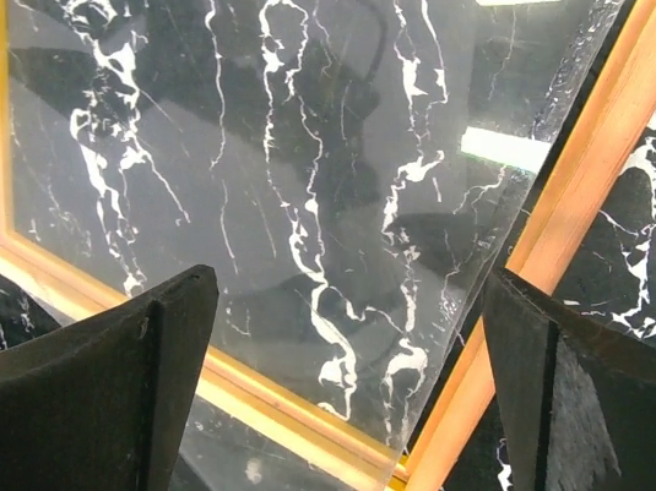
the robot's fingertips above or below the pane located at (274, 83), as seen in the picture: Below.
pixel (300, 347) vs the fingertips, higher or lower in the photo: Lower.
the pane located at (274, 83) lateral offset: Left: 3.6 cm.
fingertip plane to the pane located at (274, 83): 11.9 cm.
